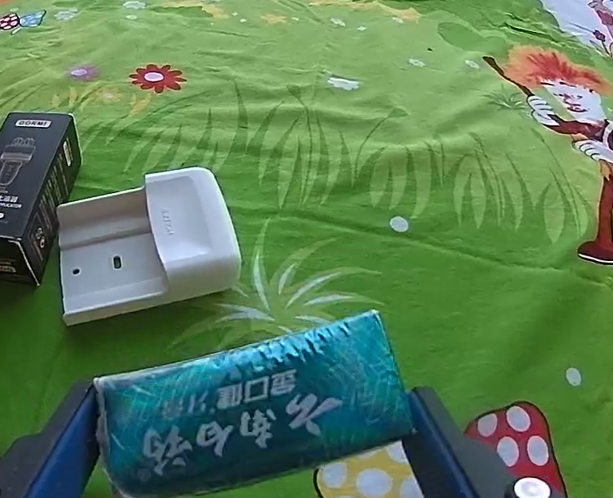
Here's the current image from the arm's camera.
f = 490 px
How far off is the surface at (612, 187) from whoever took this picture? Measure in millimeters. Number only.
Answer: 303
What's the distance from my viewpoint to the surface at (447, 371)? Measure in millimeters. Number only.
Answer: 210
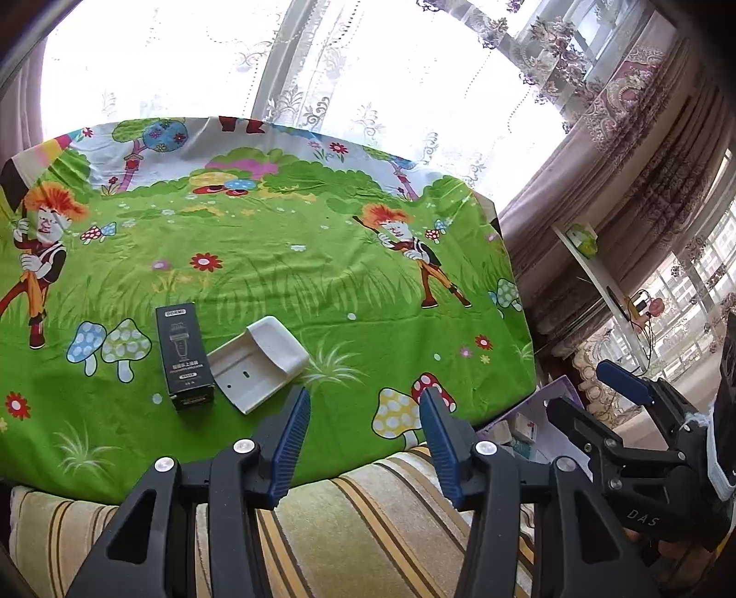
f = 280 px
How far off is the surface at (395, 239) from whoever took this picture? Measure in millimeters. Number only.
Answer: 487
What's the distance from my viewpoint to the surface at (238, 361)? Measure in millimeters. Number only.
Answer: 248
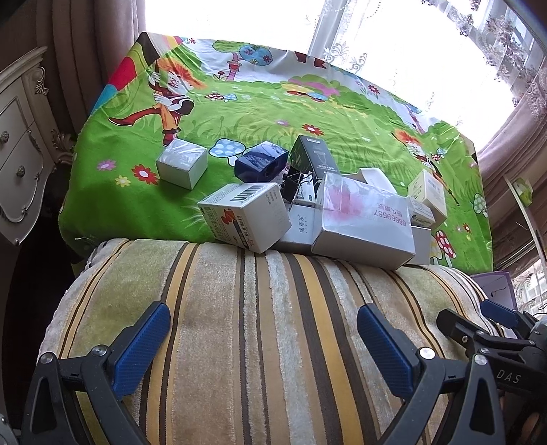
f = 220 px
How far off is the surface at (390, 348) from whoever took this picture? Measure in millimeters. Number only.
Answer: 71
What's the distance from my viewpoint to the surface at (395, 82)? Measure in millimeters. Number only.
Answer: 616
